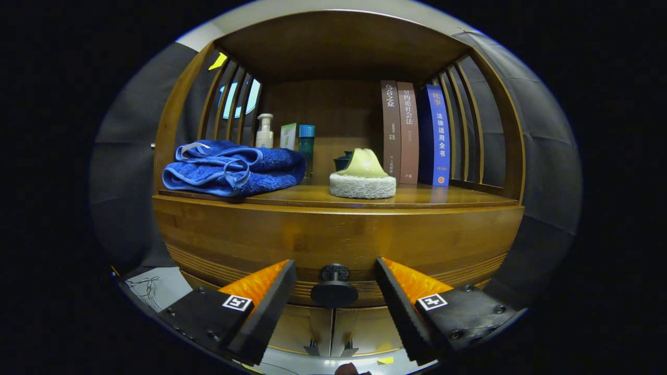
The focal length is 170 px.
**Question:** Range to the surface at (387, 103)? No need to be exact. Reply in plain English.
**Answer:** Estimated at 0.30 m.

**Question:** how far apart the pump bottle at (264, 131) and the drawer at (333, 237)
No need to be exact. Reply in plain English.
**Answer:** It comes to 0.36 m.

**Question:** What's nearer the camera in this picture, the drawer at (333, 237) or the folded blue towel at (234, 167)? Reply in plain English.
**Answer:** Pretty sure it's the drawer.

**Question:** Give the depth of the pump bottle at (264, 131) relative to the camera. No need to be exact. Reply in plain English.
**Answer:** 0.36 m or so.

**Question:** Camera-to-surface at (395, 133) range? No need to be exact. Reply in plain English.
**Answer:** 0.31 m.

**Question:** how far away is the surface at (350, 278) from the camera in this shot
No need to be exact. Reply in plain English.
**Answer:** 0.14 m from the camera.

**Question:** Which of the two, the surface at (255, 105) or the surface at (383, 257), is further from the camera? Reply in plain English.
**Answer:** The surface at (255, 105).

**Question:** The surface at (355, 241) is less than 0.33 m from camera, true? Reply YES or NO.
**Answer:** YES

